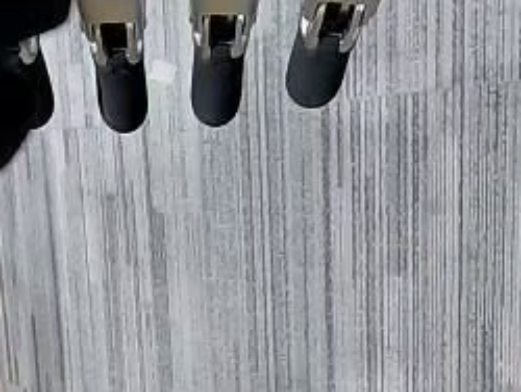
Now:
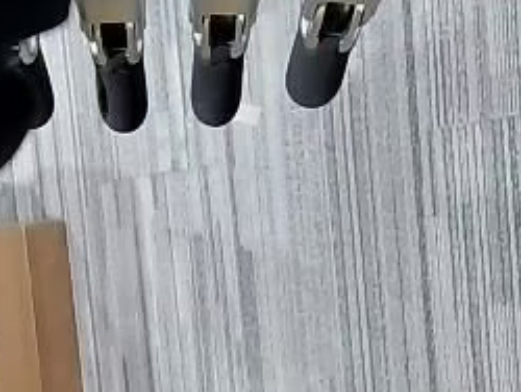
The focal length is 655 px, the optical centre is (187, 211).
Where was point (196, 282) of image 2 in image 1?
[107, 242]
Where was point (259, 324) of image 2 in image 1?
[167, 285]
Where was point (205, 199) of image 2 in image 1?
[117, 158]
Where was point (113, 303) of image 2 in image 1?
[22, 260]
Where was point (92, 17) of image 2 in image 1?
on the gripper
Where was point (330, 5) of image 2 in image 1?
on the gripper
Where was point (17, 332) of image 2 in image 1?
out of view
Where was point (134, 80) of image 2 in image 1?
on the gripper
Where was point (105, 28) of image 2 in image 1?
on the gripper
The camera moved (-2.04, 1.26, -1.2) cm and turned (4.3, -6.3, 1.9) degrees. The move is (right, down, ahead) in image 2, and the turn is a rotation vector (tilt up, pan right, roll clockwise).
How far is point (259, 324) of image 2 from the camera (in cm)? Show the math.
Match in image 1: (167, 285)
Lens distortion: small
Without the rotation = (167, 285) rotated by (-4.3, 6.3, -1.9) degrees = (243, 335)
Shift in x = 243 - 259 = -16 px
Pixels from centre = 243 - 187 = 56 px
Depth = (focal length × move right - pixels from centre × move ahead) / shift = (655 × (-2.04) - 56 × (-1.2)) / (-16) = (-1336.2 - (-67.2)) / (-16) = -1269 / (-16) = 79.3 cm
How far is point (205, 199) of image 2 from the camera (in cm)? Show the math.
Match in image 1: (117, 158)
Lens distortion: small
Without the rotation = (117, 158) rotated by (-4.3, 6.3, -1.9) degrees = (189, 209)
Shift in x = 189 - 205 = -16 px
Pixels from centre = 189 - 187 = 2 px
Depth = (focal length × move right - pixels from centre × move ahead) / shift = (655 × (-2.04) - 2 × (-1.2)) / (-16) = (-1336.2 - (-2.4)) / (-16) = -1333.8 / (-16) = 83.4 cm
